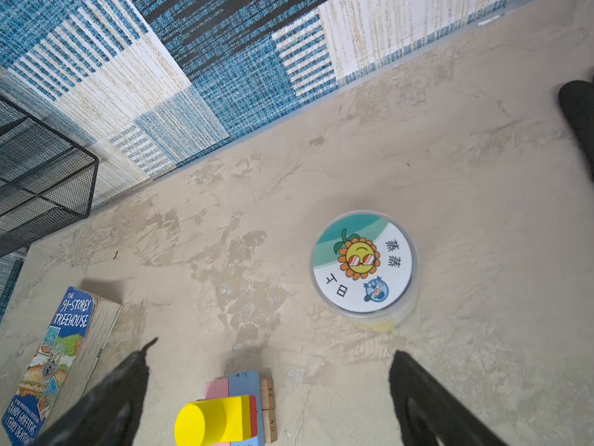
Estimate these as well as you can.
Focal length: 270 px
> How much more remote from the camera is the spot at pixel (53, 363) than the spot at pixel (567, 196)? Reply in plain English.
From the camera, the spot at pixel (53, 363) is more distant than the spot at pixel (567, 196) by 0.099 metres.
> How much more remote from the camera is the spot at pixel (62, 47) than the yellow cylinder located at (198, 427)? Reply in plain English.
From the camera, the spot at pixel (62, 47) is more distant than the yellow cylinder located at (198, 427) by 0.129 metres.
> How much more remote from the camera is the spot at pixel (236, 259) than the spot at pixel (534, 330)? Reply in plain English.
From the camera, the spot at pixel (236, 259) is more distant than the spot at pixel (534, 330) by 0.128 metres.
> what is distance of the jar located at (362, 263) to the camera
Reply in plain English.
The z-distance from the camera to the jar located at (362, 263) is 0.219 metres.
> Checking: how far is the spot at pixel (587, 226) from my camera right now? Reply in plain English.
From the lens, the spot at pixel (587, 226) is about 0.258 metres away.
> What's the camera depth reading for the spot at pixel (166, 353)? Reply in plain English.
The spot at pixel (166, 353) has a depth from the camera of 0.346 metres.
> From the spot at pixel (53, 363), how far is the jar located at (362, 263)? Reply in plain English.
The estimated distance from the jar located at (362, 263) to the spot at pixel (53, 363) is 0.471 metres.
